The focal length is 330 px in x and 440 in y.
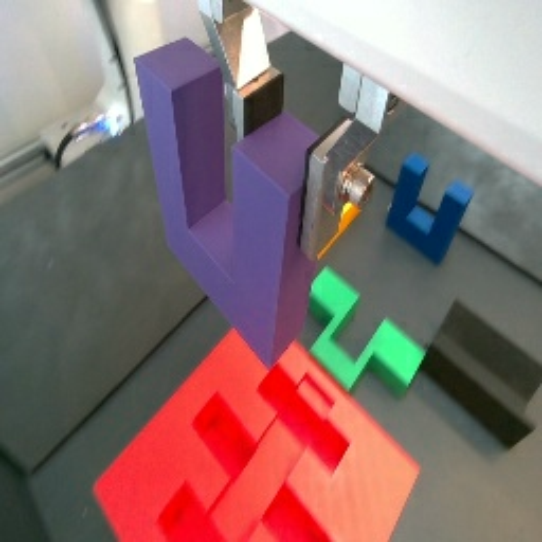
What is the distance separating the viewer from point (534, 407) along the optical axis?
417 mm

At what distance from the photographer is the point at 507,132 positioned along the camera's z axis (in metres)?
0.062

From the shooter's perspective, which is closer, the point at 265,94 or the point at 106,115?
the point at 265,94

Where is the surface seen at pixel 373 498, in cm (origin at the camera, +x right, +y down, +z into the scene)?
(10.5, 16.3, 31.7)

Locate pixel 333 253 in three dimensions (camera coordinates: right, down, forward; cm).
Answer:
(11.4, -2.5, 54.9)

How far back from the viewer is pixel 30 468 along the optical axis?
0.372 meters

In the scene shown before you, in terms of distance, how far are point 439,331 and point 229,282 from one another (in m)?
0.385

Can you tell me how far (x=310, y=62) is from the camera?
61.1 cm

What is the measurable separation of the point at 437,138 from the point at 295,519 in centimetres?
52.8

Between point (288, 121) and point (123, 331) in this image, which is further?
point (123, 331)

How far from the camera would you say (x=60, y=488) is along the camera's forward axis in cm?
37.0

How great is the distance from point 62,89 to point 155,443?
644 millimetres

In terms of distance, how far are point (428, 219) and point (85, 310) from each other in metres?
0.515

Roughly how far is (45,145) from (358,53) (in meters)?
0.788

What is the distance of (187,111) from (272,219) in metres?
0.068

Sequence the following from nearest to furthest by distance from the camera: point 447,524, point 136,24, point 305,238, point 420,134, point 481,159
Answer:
point 305,238
point 447,524
point 136,24
point 481,159
point 420,134

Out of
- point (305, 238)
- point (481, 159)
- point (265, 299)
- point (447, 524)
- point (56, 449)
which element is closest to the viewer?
point (305, 238)

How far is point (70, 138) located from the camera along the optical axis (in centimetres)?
61.8

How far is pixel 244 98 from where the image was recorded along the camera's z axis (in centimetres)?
13.1

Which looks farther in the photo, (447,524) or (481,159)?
(481,159)

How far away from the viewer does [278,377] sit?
0.396 metres

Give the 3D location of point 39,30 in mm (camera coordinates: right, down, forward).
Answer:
(-433, -350, 631)

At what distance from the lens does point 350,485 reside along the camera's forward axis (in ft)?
1.059
